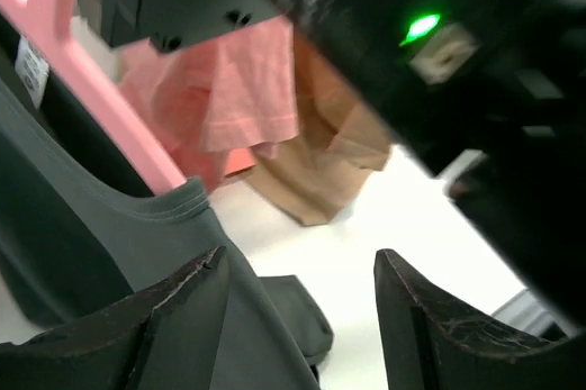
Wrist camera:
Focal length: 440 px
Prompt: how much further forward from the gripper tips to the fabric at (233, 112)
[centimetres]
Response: about 19.4 cm

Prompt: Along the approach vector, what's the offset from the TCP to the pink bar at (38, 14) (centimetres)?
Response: about 6.9 cm

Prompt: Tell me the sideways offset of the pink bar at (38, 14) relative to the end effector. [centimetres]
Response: left by 9.4 cm

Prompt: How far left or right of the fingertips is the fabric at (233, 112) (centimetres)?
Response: left by 6.1 cm

